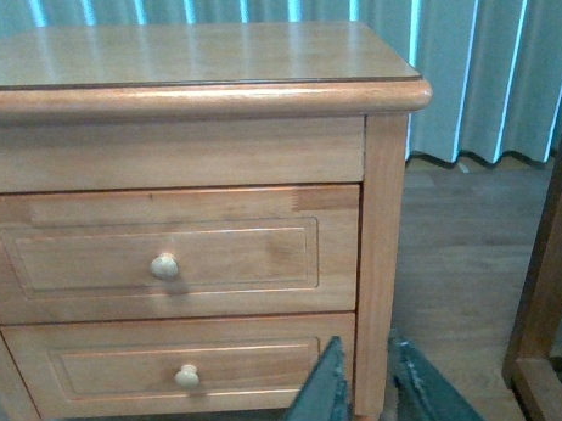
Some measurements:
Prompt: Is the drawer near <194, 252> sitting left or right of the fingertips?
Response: Left

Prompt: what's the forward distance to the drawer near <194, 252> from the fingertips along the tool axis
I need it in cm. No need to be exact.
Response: About 32 centimetres

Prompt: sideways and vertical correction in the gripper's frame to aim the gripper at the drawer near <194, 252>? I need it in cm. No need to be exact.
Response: Left: 13 centimetres; down: 17 centimetres

